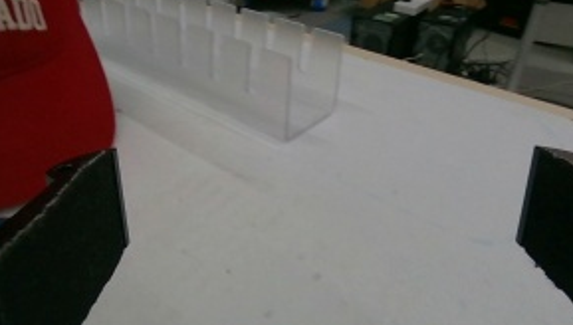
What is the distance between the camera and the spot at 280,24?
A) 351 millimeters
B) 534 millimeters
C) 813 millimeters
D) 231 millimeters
A)

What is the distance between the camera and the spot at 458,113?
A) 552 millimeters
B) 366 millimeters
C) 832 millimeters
B)

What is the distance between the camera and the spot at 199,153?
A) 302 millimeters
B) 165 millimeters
A)

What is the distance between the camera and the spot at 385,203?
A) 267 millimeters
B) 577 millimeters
A)

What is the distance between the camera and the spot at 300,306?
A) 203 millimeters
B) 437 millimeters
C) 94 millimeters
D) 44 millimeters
A)

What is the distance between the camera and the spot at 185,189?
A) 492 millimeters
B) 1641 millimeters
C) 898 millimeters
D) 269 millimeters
D)

